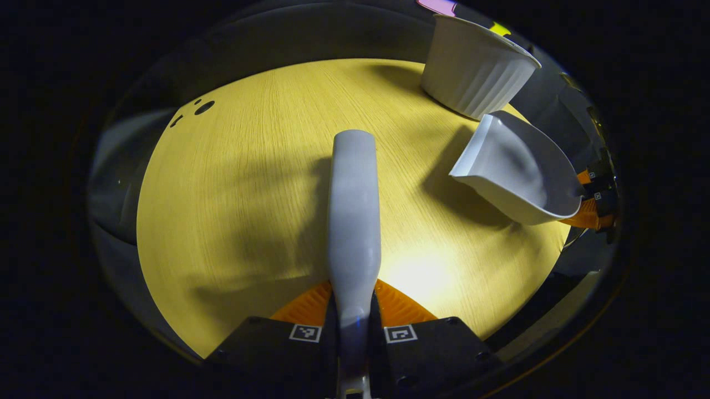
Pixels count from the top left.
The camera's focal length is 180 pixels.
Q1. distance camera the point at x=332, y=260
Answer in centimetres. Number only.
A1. 10.6

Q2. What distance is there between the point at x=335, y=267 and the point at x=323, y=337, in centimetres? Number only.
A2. 5.1

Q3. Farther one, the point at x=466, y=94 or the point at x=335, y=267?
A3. point at x=466, y=94

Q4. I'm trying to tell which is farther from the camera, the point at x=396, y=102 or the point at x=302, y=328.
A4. point at x=396, y=102

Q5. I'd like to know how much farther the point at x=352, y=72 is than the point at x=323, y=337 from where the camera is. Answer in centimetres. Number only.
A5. 19.9

